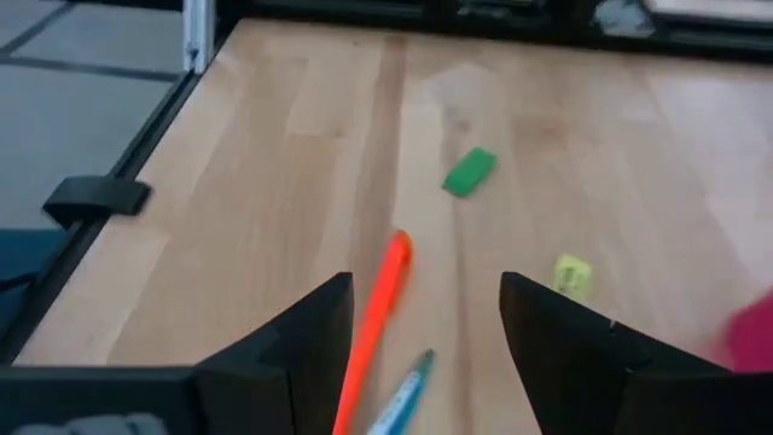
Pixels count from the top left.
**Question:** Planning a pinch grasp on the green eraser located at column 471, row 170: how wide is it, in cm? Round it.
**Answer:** 2 cm

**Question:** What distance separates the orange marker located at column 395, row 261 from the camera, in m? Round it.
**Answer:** 0.23 m

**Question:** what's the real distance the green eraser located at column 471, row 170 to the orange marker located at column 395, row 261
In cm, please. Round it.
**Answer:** 10 cm

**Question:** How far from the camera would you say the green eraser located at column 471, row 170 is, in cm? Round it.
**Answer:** 29 cm

